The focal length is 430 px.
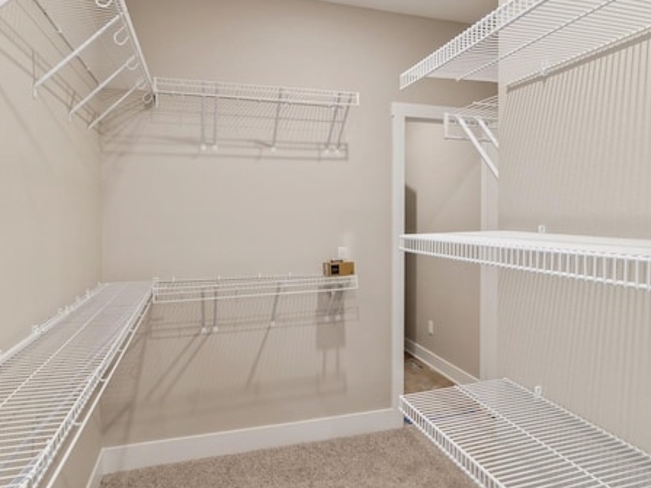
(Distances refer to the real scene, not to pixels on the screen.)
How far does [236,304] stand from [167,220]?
22.7 inches

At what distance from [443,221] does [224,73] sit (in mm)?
2110

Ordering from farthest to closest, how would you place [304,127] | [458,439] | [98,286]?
[304,127]
[98,286]
[458,439]

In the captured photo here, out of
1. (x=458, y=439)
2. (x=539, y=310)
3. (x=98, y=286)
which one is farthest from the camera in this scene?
(x=98, y=286)

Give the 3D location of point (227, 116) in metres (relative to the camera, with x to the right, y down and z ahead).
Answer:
(-0.53, -0.68, 2.31)

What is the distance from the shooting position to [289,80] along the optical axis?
239 cm

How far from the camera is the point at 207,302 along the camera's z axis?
2.33 meters

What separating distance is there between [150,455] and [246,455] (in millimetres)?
491

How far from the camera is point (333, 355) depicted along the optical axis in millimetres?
2575

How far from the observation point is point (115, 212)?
2.18 meters

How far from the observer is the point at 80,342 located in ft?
4.02

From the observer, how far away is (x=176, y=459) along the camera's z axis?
7.53ft

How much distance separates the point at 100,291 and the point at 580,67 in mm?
2019

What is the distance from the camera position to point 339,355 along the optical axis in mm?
2586

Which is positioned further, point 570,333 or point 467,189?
point 467,189

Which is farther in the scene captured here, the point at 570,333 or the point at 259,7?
the point at 259,7

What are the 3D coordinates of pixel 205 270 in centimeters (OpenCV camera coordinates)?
(-64, 14, 231)

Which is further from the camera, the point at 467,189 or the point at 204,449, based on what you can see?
the point at 467,189

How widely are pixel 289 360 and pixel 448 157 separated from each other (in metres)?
2.10

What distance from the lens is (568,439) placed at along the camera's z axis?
95cm

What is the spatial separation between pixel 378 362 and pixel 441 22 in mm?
2143

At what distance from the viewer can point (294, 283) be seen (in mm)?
2443

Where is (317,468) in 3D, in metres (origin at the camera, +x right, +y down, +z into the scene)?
(-0.04, 1.15, 2.24)
